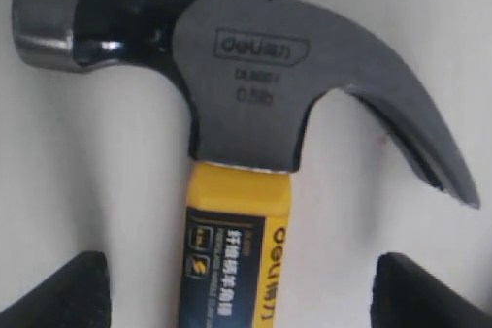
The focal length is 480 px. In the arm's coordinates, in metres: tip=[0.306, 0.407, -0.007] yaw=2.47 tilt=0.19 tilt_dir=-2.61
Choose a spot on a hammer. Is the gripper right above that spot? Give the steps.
Hammer: at (251, 56)
Going straight down, the gripper lands at: (246, 288)
Error right in the picture ≈ -0.001 m
Error up in the picture ≈ 0.057 m
Picture right, in the arm's axes = (cos(yaw), sin(yaw)) = (cos(2.47), sin(2.47)) = (-0.783, 0.622)
Picture up, in the arm's axes = (-sin(yaw), cos(yaw)) = (-0.622, -0.783)
Move = error right * picture right + error up * picture up = -0.001 * (-0.783, 0.622) + 0.057 * (-0.622, -0.783) = (-0.035, -0.045) m
Goal = tip + move = (0.306, 0.407) + (-0.035, -0.045) = (0.271, 0.362) m
Length of the move = sqrt((-0.035)^2 + (-0.045)^2) = 0.057 m
Lined up (within 0.02 m)? 0.057 >= 0.02, so no
